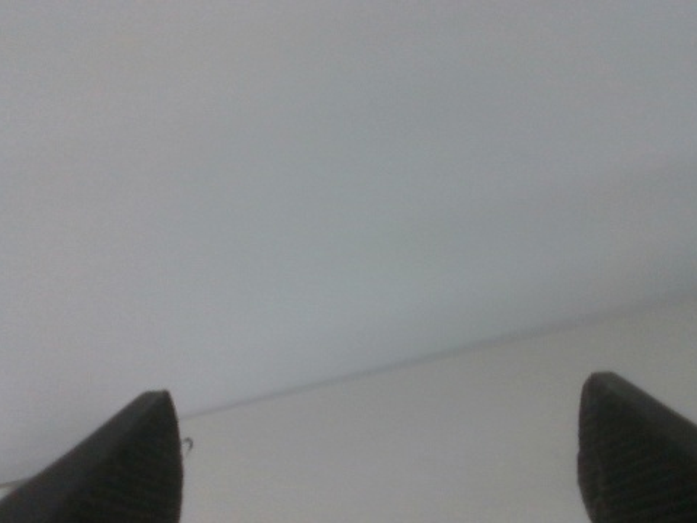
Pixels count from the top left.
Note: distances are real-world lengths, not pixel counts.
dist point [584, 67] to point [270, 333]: 38.3 cm
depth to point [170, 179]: 57.7 cm
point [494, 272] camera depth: 65.7 cm
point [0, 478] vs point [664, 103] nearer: Point [664, 103]
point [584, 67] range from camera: 57.1 cm
